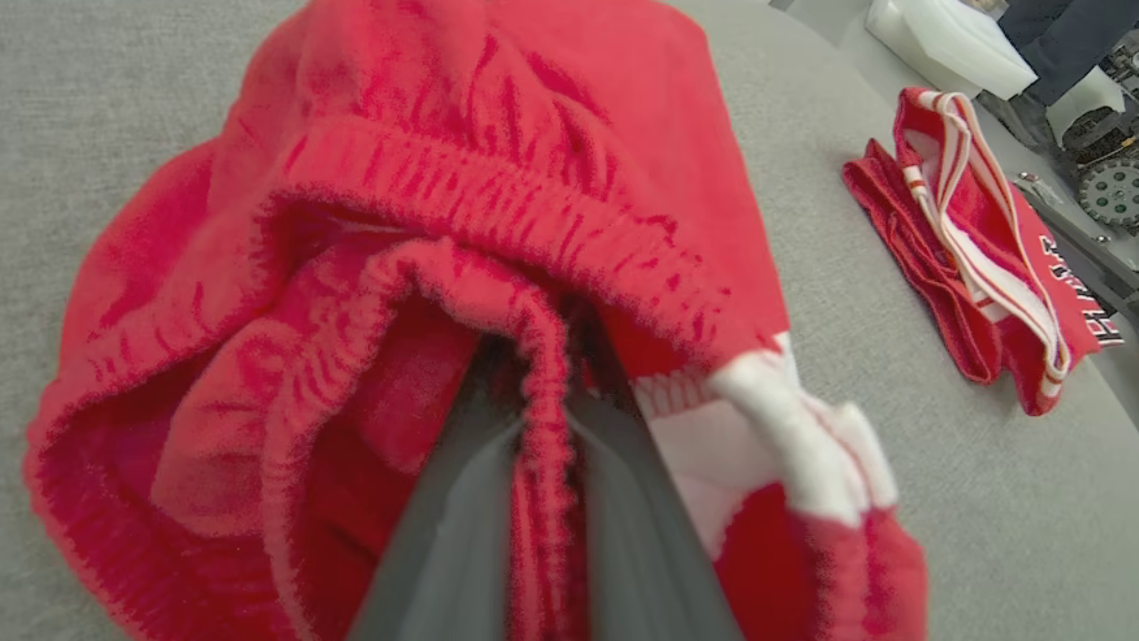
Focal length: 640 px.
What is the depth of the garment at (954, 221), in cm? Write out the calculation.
True size ≈ 14.8 cm
Opposite edges: (894, 128), (1061, 385)
Size in the image = √((1061 − 894)² + (385 − 128)²) = 306 px
Depth = focal length × true size ÷ size in the image = 640 × 14.8 ÷ 306 = 31.0 cm
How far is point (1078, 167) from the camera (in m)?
1.95
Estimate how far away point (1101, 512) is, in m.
0.32
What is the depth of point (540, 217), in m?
0.08
